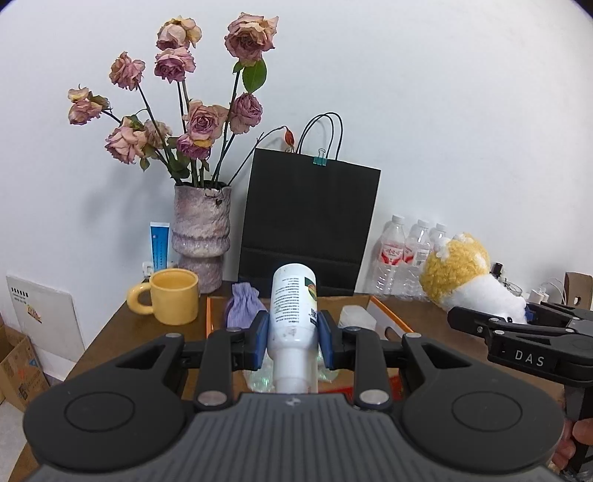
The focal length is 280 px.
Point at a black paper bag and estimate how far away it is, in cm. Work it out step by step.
Location: (307, 213)
Opposite edges: (244, 218), (366, 240)
Span in the image = √((366 - 244)² + (240 - 218)²) = 124 px
Physical span ≈ 25.1 cm
Depth = focal length × physical span / span in the image = 280 × 25.1 / 124 = 56.7 cm
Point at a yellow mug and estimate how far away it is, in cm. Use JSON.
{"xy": [174, 310], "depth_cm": 46.0}
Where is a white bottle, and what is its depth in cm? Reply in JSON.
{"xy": [394, 236], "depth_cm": 66.4}
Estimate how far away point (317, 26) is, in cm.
52.0
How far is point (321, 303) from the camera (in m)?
0.519
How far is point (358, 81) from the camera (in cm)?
57.4
